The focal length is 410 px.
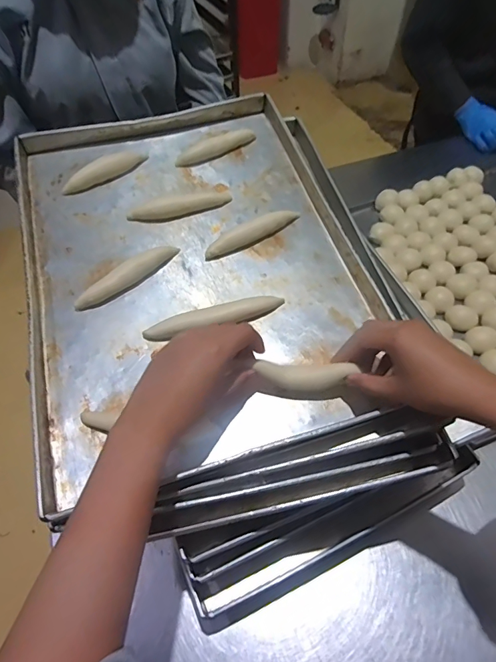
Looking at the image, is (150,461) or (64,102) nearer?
(150,461)

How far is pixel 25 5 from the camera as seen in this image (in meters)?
0.70

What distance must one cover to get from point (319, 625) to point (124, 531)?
0.35 m

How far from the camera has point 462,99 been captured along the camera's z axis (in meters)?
1.13

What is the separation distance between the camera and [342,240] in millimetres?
514

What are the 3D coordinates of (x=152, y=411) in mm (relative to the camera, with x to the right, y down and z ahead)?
(-75, 63, 321)

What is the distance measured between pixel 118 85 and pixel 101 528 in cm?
81.8

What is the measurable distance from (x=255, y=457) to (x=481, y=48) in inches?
49.01

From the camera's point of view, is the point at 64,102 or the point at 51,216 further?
the point at 64,102

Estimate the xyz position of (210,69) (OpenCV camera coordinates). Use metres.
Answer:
(-0.088, -0.609, 0.958)

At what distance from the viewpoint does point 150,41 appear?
31.36 inches

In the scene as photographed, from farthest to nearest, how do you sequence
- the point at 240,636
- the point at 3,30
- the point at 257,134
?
the point at 3,30, the point at 257,134, the point at 240,636

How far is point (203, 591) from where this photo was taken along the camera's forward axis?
0.47 metres

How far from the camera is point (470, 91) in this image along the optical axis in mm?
1109

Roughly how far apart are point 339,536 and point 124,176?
1.860 ft

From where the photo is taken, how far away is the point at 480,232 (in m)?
0.84

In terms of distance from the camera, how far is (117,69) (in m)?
0.79

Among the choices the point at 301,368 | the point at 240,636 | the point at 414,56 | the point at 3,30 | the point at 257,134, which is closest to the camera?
the point at 301,368

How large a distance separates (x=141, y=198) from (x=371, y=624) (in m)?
0.61

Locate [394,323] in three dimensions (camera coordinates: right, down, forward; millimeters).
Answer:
(132, -7, 371)

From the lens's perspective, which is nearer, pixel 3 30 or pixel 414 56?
pixel 3 30

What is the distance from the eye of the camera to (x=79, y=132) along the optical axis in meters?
0.61

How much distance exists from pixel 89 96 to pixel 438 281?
744mm
